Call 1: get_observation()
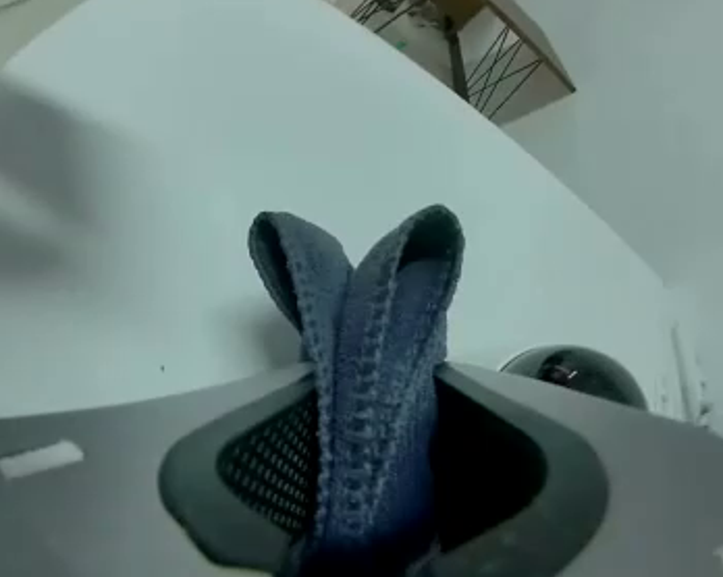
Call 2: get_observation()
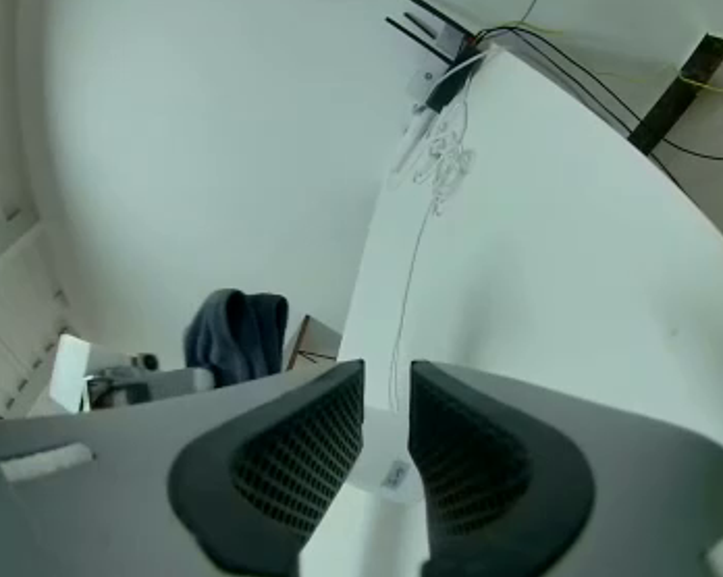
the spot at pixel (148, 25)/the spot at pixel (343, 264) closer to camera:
the spot at pixel (148, 25)
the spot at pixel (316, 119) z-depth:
35.9 inches
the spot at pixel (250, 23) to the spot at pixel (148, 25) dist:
15.9 inches
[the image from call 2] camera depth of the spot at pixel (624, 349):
5.1 inches
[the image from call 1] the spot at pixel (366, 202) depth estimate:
7.7 inches
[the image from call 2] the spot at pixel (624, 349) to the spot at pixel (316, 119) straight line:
39.8 inches
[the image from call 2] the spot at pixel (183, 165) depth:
44.0 inches
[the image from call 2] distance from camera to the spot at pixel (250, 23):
27.8 inches
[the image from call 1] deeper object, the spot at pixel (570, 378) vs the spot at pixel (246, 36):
the spot at pixel (246, 36)
